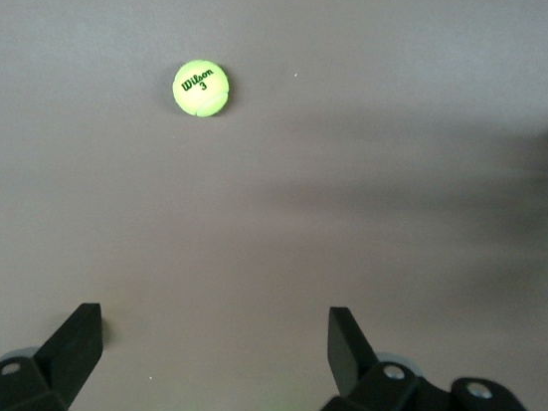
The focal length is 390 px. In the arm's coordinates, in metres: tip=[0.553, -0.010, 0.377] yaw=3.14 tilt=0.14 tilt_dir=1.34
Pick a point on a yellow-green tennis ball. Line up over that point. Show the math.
Yellow-green tennis ball: pixel (200, 86)
Going straight down, the gripper lands at: (240, 166)
Offset right in the image: about -0.043 m
Offset up in the image: about 0.108 m
Image right, in the arm's axes = (cos(yaw), sin(yaw)) = (cos(3.14), sin(3.14)) = (-1.000, 0.002)
Image up, in the arm's axes = (-sin(yaw), cos(yaw)) = (-0.002, -1.000)
Move = offset right * image right + offset up * image up = -0.043 * (-1.000, 0.002) + 0.108 * (-0.002, -1.000) = (0.043, -0.108) m
Target = tip + move = (0.553, -0.010) + (0.043, -0.108) = (0.596, -0.118) m
Length of the move = sqrt(0.043^2 + (-0.108)^2) = 0.116 m
Lined up already (within 0.02 m)? 0.116 >= 0.02, so no
